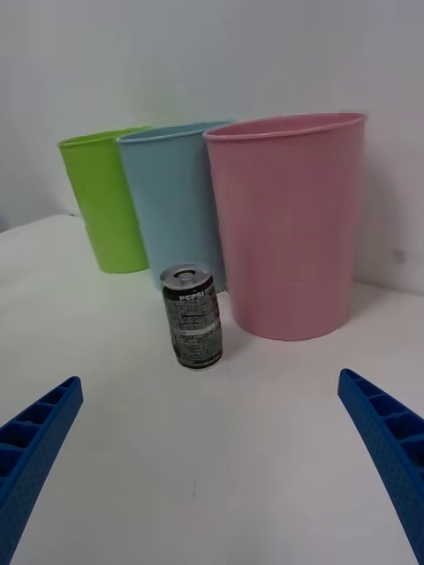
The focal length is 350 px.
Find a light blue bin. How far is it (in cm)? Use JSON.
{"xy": [172, 199], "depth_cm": 43.6}
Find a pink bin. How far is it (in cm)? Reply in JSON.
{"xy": [291, 225], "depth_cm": 32.8}
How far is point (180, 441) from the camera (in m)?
0.297
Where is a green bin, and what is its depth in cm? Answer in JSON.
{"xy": [106, 199], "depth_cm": 54.8}
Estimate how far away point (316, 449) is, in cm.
27.5
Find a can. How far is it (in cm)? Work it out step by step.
Position in the image: (193, 315)
Edges: (183, 265), (203, 368)
Span in the image = sqrt((203 - 183)**2 + (368 - 265)**2) = 105 px
Actual span ~ 11.1 cm
Distance = focal length * actual span / span in the image = 350 * 11.1 / 105 = 37.0 cm
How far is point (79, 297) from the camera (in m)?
0.555
